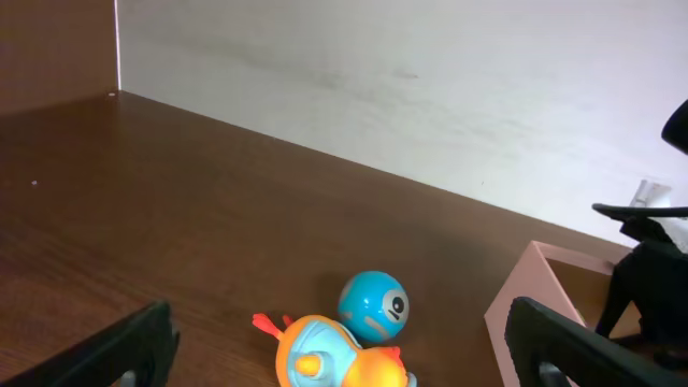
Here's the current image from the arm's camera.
Could you work out how far sideways the hand must move to line up with the blue ball? A rough figure will do. -> Right by 1 in
The orange-and-blue duck toy, left of the hand or right of it? -> Left
Would you say the end effector should go up or down, in its camera view, to point directly at the orange-and-blue duck toy? -> Down
Along the gripper's forward direction, how far do the fingertips have left to the orange-and-blue duck toy? A rough figure will do. -> About 3 in
